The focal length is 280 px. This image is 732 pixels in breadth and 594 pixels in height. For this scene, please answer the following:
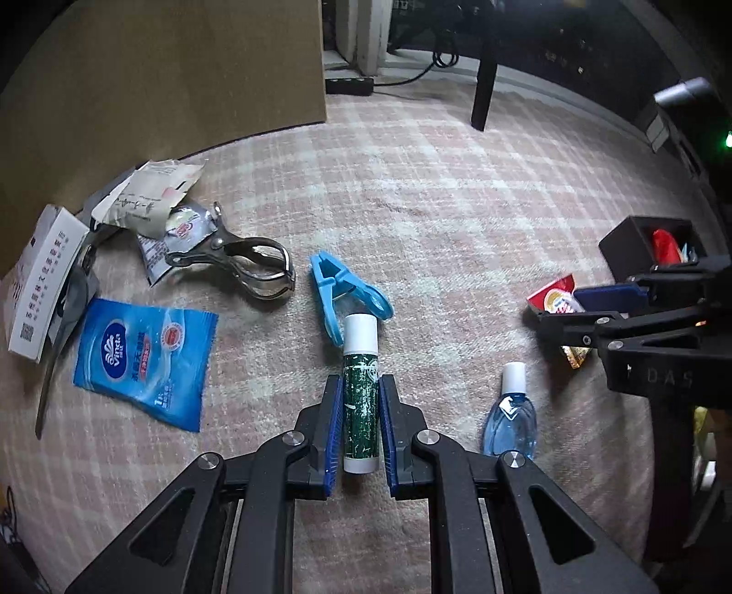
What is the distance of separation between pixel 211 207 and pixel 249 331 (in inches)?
3.83

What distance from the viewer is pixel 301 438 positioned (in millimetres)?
74

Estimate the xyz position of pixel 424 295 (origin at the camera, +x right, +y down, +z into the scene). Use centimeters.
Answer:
(3.4, -0.5, 15.5)

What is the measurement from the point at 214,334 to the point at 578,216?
0.303 meters

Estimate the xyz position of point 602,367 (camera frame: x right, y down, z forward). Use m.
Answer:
(0.175, 0.046, 0.147)

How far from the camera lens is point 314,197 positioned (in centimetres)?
17.3

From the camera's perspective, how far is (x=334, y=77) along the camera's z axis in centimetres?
24.3

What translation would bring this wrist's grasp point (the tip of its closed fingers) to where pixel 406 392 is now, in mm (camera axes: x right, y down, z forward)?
(21, 9, 5)

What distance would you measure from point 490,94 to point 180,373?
33.5 cm

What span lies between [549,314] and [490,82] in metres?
0.228

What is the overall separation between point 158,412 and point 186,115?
0.217 metres

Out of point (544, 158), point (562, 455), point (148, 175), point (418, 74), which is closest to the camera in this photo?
point (562, 455)

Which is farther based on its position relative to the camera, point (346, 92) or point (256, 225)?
point (346, 92)

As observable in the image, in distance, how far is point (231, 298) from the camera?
145mm

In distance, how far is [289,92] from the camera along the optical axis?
0.173 meters

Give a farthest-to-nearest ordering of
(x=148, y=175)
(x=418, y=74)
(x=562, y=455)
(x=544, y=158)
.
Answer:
(x=418, y=74) → (x=544, y=158) → (x=148, y=175) → (x=562, y=455)

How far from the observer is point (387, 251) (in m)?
0.163

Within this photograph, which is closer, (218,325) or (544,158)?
(218,325)

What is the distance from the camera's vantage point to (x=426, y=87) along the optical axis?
0.249m

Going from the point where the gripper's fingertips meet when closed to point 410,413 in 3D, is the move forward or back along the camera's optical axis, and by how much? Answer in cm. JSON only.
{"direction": "back", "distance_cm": 4.0}

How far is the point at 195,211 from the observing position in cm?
15.2

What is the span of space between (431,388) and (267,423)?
0.278 ft

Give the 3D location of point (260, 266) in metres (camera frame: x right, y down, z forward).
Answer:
(-0.058, -0.022, 0.150)

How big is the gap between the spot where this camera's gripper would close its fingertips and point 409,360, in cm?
2.7

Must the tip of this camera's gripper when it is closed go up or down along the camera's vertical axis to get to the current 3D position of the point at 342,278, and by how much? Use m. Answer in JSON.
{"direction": "up", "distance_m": 0.048}

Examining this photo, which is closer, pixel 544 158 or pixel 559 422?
pixel 559 422

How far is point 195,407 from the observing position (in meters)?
0.117
